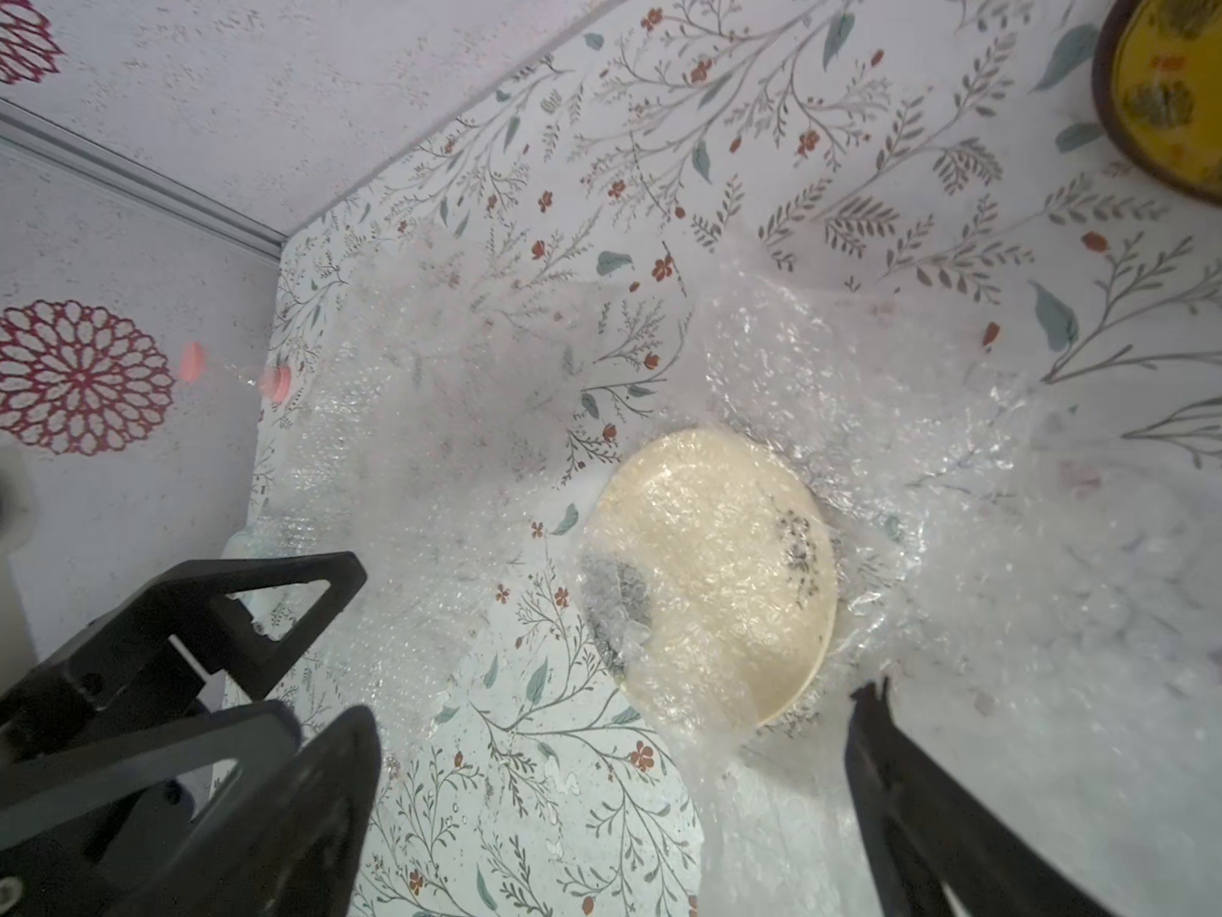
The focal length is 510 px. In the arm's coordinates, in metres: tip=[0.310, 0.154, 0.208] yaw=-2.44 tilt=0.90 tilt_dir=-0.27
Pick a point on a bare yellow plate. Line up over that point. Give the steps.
Bare yellow plate: pixel (1197, 128)
Going straight down, the gripper lands at: (851, 645)
Offset right in the image ~ 0.148 m
Offset up in the image ~ 0.188 m
Image right, in the arm's axes = (cos(yaw), sin(yaw)) = (cos(-2.44), sin(-2.44)) = (-0.764, -0.645)
Image up, in the arm's axes = (-sin(yaw), cos(yaw)) = (0.645, -0.764)
Move = offset right * image right + offset up * image up = 0.148 * (-0.764, -0.645) + 0.188 * (0.645, -0.764) = (0.008, -0.239) m
New position = tip + move = (0.310, 0.154) + (0.008, -0.239) = (0.318, -0.085) m
Distance to move = sqrt(0.008**2 + (-0.239)**2) = 0.239 m
Lined up before moving (within 0.02 m)? 0.239 >= 0.02, so no
